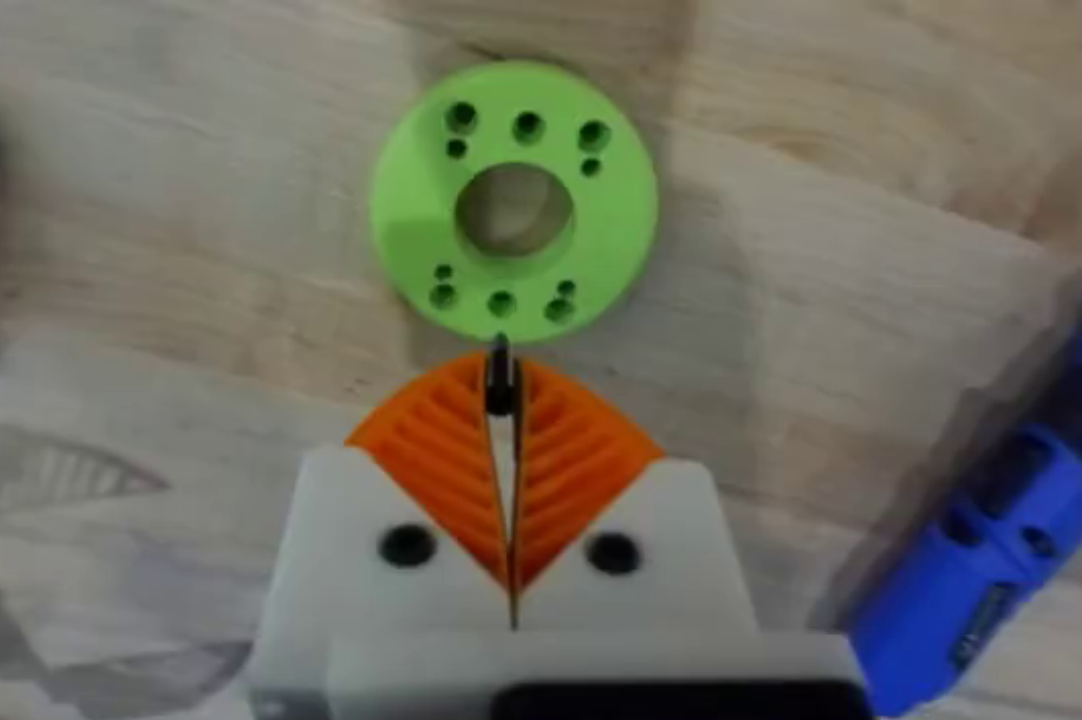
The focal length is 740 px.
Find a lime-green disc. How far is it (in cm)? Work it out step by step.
Location: (519, 112)
Opposite edges: (413, 305), (613, 105)
Size in the image = √((613 - 413)² + (305 - 105)²) = 283 px
Actual size ≈ 8.7 cm
Depth = focal length × actual size / size in the image = 740 × 8.7 / 283 = 22.7 cm
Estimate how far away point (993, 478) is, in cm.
28.6
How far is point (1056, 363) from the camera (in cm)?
28.6
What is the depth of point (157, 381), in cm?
27.9
